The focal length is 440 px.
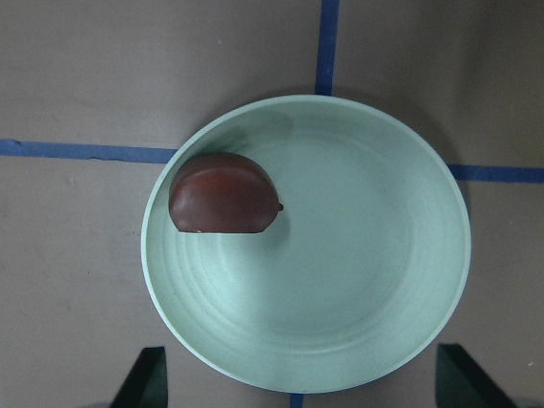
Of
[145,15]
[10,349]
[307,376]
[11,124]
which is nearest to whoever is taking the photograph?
[145,15]

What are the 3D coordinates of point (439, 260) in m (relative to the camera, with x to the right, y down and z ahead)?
(0.103, 0.035, 0.274)

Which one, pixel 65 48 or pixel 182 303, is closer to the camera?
pixel 65 48

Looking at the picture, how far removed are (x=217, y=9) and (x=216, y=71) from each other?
0.111ft

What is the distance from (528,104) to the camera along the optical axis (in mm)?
261

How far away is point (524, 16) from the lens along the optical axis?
246 millimetres

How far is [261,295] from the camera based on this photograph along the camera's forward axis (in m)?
0.303

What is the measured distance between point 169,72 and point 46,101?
0.260ft

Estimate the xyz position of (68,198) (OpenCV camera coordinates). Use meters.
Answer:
(-0.134, -0.004, 0.288)

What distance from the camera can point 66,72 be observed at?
0.261m

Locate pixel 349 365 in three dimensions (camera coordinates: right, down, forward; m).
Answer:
(0.053, 0.110, 0.304)

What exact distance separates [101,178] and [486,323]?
0.279 metres

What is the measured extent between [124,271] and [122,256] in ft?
0.039

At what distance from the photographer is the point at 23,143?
27.6cm

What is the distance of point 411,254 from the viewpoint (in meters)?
0.284

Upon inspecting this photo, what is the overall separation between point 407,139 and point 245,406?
234 mm

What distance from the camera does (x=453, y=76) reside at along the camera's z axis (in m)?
0.257

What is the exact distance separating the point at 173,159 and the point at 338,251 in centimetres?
12.2

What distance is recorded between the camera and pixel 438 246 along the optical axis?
0.893 ft

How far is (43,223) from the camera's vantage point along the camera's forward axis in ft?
0.966

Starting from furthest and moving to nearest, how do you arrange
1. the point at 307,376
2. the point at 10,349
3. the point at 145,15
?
1. the point at 10,349
2. the point at 307,376
3. the point at 145,15

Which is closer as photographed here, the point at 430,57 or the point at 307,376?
the point at 430,57

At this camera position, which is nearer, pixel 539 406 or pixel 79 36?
pixel 79 36
